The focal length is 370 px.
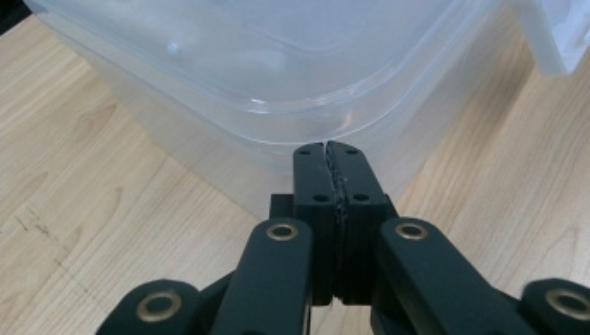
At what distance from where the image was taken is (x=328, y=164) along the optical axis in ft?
0.37

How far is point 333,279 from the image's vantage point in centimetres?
9.0

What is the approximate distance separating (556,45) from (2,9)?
2.15m

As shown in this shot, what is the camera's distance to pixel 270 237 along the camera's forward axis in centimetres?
7.5

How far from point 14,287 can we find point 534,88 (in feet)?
1.08

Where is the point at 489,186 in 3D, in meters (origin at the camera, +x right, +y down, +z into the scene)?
(0.105, 0.010, 0.199)

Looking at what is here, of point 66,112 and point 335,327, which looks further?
point 66,112

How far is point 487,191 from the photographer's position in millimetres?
197

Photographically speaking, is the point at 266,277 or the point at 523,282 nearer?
the point at 266,277

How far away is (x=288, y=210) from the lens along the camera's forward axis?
0.09 meters

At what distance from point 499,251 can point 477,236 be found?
0.040ft

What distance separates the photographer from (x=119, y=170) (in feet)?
0.80

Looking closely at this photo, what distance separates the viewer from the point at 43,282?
0.681ft

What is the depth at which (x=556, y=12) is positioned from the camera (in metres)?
0.17

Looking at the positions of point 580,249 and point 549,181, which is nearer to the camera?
point 580,249

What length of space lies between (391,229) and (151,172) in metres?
0.20

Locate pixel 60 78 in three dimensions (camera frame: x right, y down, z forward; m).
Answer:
(-0.192, -0.073, 0.306)

